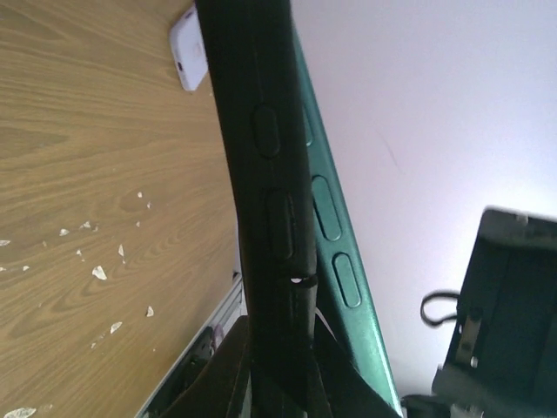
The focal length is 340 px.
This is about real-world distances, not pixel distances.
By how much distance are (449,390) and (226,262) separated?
0.563 m

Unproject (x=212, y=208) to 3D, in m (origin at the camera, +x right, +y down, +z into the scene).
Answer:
(-0.111, -0.007, 0.587)

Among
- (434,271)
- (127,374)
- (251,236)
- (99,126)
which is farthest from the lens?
(434,271)

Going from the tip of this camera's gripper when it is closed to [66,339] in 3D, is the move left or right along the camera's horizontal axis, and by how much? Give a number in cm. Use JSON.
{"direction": "left", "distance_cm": 17.8}

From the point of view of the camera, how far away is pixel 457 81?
0.643 metres

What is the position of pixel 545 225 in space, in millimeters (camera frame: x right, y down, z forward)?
(156, 7, 197)

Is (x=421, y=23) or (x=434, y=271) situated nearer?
(x=421, y=23)

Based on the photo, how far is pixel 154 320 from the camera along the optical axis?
42.9 cm

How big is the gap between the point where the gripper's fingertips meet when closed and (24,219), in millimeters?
223

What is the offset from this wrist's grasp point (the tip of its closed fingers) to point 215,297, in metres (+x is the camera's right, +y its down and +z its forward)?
(-0.120, 0.129, 0.563)

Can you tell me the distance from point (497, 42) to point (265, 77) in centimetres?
75.8

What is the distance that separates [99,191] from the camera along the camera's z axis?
0.302 m

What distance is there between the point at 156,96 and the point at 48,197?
0.568 ft

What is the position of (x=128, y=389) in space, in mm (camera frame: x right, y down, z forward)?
(-171, 204, 389)

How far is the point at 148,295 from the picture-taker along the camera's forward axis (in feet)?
1.336

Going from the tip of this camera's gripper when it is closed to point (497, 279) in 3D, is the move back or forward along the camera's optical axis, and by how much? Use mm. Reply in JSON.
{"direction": "forward", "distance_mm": 112}

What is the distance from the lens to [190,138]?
46.6 cm

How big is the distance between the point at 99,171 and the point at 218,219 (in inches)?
13.16

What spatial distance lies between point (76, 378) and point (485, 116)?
0.751m

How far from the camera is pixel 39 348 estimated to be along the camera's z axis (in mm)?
257

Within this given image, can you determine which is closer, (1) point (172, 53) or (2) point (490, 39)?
(1) point (172, 53)

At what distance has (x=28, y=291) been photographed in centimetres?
24.1

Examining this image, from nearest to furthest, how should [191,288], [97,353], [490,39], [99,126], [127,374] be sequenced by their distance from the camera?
[99,126] < [97,353] < [127,374] < [191,288] < [490,39]

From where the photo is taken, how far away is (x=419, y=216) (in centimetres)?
71.6

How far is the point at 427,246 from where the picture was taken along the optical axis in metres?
0.729

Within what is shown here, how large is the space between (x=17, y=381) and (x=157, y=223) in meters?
0.204

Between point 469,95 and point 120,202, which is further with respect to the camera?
point 469,95
